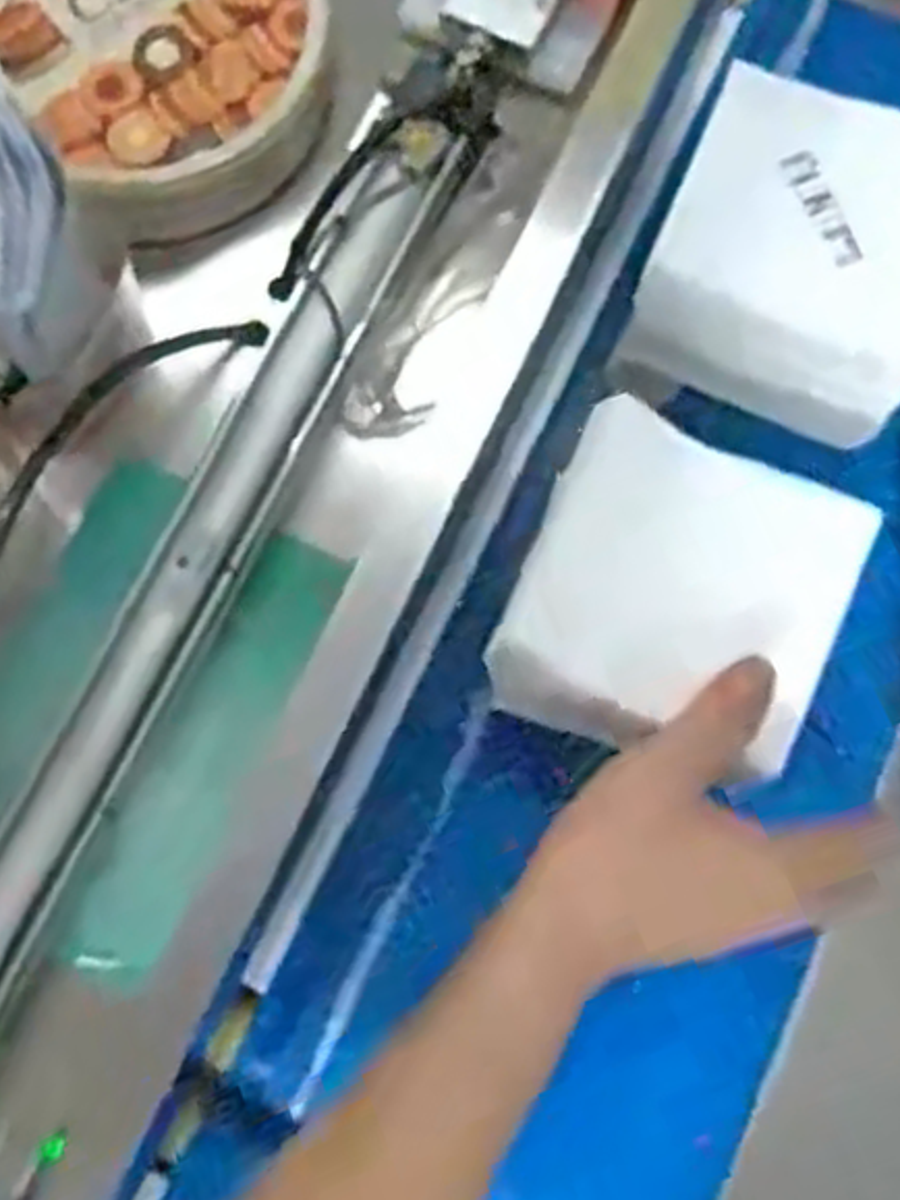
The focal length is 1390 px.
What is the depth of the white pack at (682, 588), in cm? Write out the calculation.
Edge pixels: (742, 457), (619, 748)
True size ≈ 12.9 cm
Apparent size = √((742 - 619)² + (748 - 457)²) = 316 px
Distance from the camera = focal length · true size / apparent size = 1390 · 12.9 / 316 = 56.7 cm
